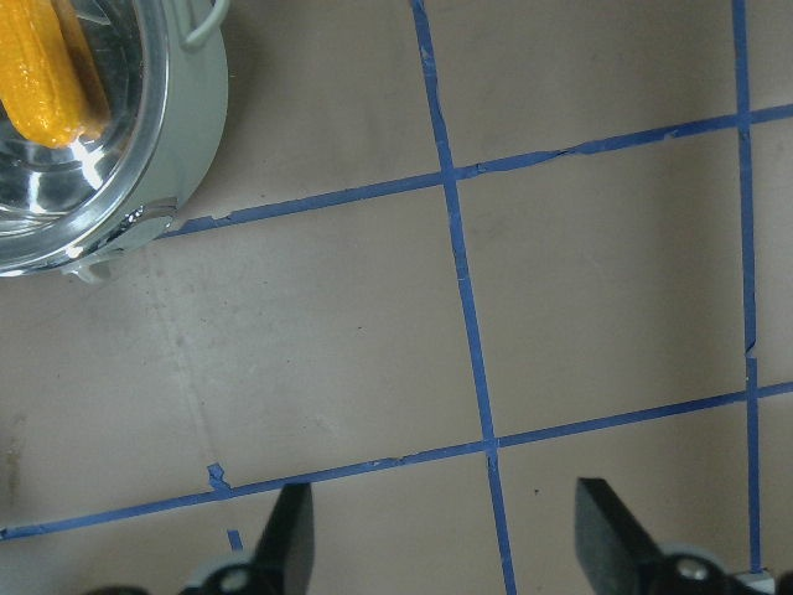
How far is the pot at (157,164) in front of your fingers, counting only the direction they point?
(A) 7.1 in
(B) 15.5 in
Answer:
(A) 7.1 in
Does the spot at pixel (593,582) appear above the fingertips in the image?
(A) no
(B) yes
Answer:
(A) no
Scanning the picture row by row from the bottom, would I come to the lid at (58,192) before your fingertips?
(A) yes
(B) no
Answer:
(B) no
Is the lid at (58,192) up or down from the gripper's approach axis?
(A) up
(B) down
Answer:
(A) up
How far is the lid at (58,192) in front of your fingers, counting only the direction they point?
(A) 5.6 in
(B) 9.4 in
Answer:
(B) 9.4 in
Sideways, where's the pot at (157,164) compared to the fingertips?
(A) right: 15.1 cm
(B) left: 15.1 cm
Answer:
(B) left: 15.1 cm
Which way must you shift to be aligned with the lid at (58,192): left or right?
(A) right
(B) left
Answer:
(B) left
